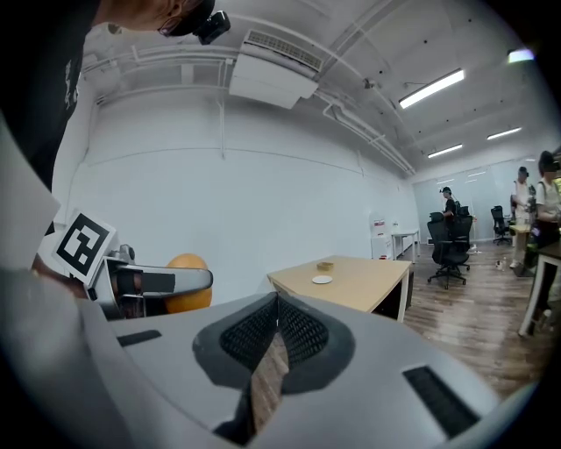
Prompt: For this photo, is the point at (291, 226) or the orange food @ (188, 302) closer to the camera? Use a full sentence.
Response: In the comparison between the point at (291, 226) and the orange food @ (188, 302), the closer to the camera is the orange food @ (188, 302).

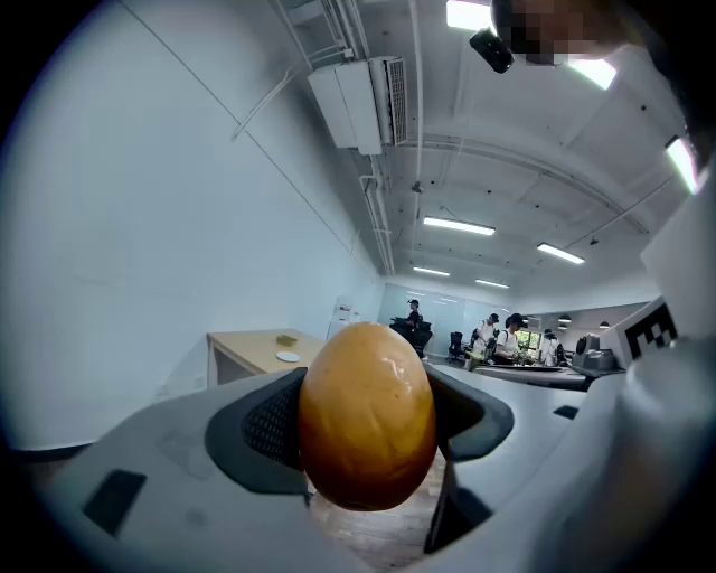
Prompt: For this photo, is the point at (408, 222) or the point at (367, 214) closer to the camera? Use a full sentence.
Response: In the comparison between the point at (408, 222) and the point at (367, 214), the closer to the camera is the point at (367, 214).

